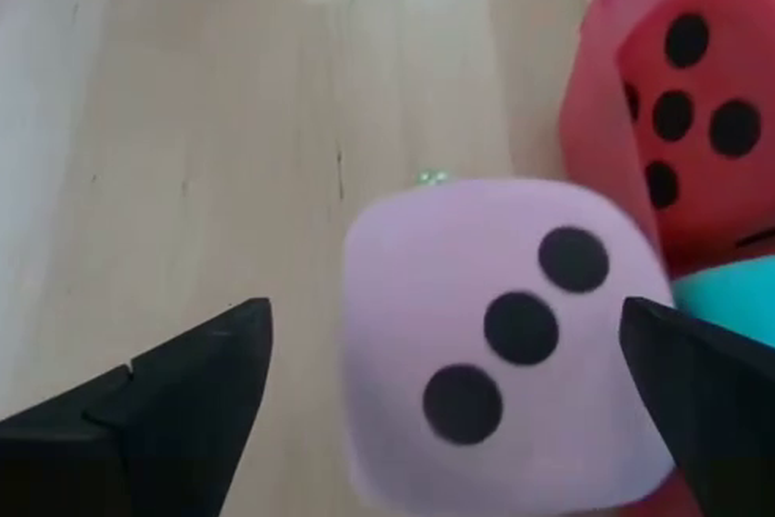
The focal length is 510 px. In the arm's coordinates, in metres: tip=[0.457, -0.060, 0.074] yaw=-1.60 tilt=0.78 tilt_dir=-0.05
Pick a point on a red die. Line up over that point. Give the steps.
Red die: at (766, 55)
Going straight down, the gripper lands at: (429, 377)
Gap right in the image ~ 0.087 m
Gap up in the image ~ 0.073 m
Image right, in the arm's axes = (cos(yaw), sin(yaw)) = (cos(-1.60), sin(-1.60)) = (-0.029, -1.000)
Image up, in the arm's axes = (-sin(yaw), cos(yaw)) = (1.000, -0.029)
Move = gap right * image right + gap up * image up = 0.087 * (-0.029, -1.000) + 0.073 * (1.000, -0.029) = (0.070, -0.089) m
Goal = tip + move = (0.457, -0.060) + (0.070, -0.089) = (0.527, -0.149) m
Distance to move = sqrt(0.070**2 + (-0.089)**2) = 0.113 m
Lined up before the move (within 0.02 m)? 0.113 >= 0.02, so no
